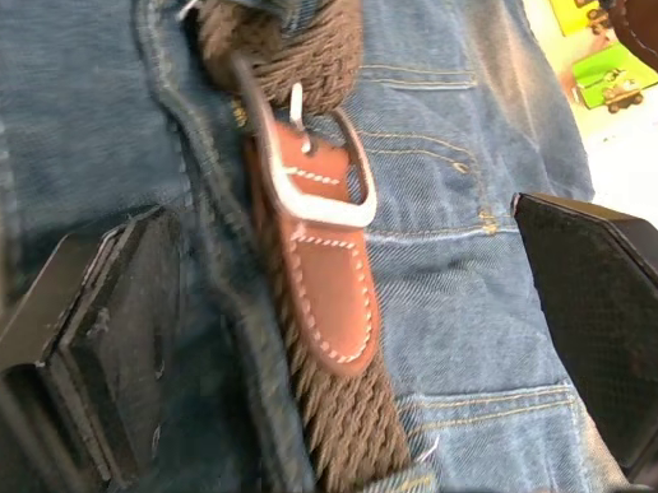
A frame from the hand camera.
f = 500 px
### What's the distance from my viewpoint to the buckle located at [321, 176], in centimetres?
11.0 centimetres or so.

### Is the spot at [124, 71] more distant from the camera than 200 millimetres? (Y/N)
N.

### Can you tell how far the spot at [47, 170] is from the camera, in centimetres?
8.6 centimetres.

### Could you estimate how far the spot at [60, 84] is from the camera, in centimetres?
8.9 centimetres from the camera.

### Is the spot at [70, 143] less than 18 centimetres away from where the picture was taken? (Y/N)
Y.

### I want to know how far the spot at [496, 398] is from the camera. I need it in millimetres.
That's 196 millimetres.

